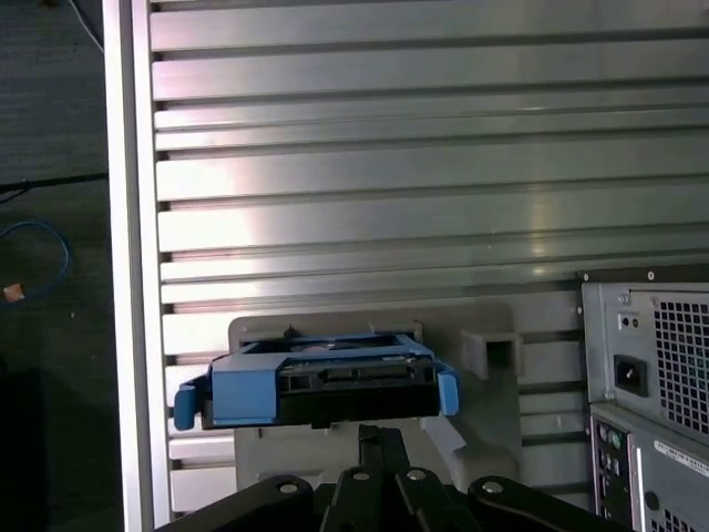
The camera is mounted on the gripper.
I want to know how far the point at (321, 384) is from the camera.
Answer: about 18.4 cm
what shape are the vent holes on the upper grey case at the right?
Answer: Small squares in a grid
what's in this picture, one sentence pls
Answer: A black gripper points at a blue and black device sitting in a grey holder on a slotted metal table, with grey electronics boxes off to the right.
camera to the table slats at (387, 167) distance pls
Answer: about 34.4 cm
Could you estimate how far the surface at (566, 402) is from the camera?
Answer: about 34.1 cm
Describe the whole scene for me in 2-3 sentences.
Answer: The view looks down on a silver metal table with long parallel grooves, with a dark floor and some cables to the left of it. A blue and black part rests on a grey fixture near the bottom centre, just ahead of the black gripper. Two grey equipment cases with vents and connectors are stacked at the right edge.
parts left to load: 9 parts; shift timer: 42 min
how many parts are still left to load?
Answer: There are 9 parts left to load.
